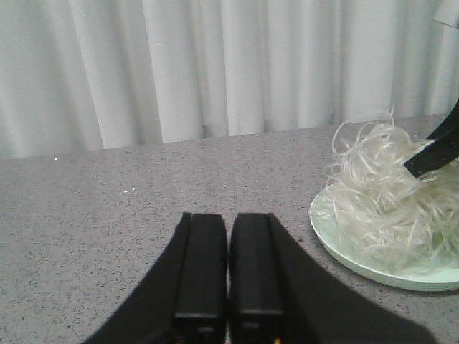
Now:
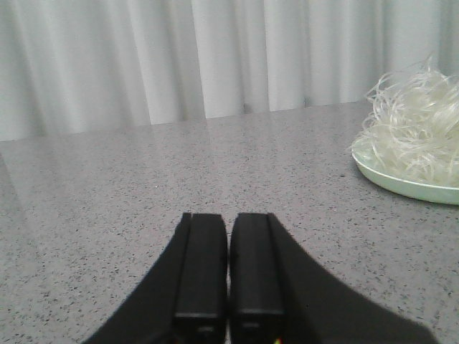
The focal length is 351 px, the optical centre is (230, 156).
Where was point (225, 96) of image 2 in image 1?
[183, 119]
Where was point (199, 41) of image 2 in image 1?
[154, 64]
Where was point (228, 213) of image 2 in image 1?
hidden
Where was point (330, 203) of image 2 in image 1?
hidden
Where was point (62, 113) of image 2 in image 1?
[2, 136]
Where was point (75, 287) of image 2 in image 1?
out of view
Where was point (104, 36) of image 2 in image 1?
[48, 53]
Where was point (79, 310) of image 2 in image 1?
out of view
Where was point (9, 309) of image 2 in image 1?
out of view
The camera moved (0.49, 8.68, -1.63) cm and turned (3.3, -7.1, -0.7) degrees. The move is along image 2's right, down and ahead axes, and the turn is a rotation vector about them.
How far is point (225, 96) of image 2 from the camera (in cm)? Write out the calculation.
Same point in image 1: (183, 119)
Lens distortion: small
With the camera's turn undone = (183, 119) rotated by (-3.3, 7.1, 0.7) degrees = (227, 139)
Parallax in y = 139 - 96 = 43 px
Pixels from centre = 139 - 156 = -17 px
Depth = (focal length * move down - pixels from centre * move ahead) / parallax = (351 * 8.68 - (-17) * (-1.63)) / 43 = (3046.68 - 27.71) / 43 = 3018.97 / 43 = 70.2 cm
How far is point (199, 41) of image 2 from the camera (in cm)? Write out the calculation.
Same point in image 1: (154, 64)
Lens distortion: small
With the camera's turn undone = (154, 64) rotated by (-3.3, 7.1, 0.7) degrees = (200, 86)
Parallax in y = 86 - 41 = 45 px
Pixels from centre = 86 - 156 = -70 px
Depth = (focal length * move down - pixels from centre * move ahead) / parallax = (351 * 8.68 - (-70) * (-1.63)) / 45 = (3046.68 - 114.1) / 45 = 2932.58 / 45 = 65.2 cm
